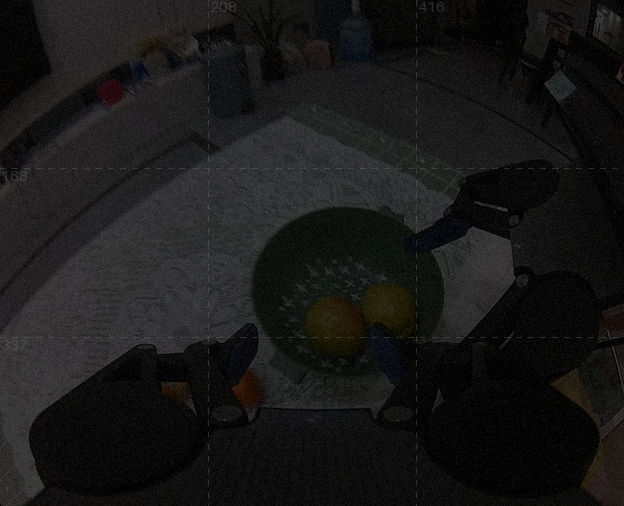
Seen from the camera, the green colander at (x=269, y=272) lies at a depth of 318mm.
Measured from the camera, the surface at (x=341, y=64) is 1970mm away.
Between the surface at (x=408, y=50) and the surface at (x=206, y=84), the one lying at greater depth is the surface at (x=408, y=50).
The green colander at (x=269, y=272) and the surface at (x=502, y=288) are 323mm apart.
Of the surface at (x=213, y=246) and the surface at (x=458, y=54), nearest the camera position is the surface at (x=213, y=246).
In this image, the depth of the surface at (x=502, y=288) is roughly 354mm.
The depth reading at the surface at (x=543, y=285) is 105mm.
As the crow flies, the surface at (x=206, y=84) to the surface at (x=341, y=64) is 1195mm.
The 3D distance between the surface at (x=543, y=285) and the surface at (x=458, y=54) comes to 3681mm.
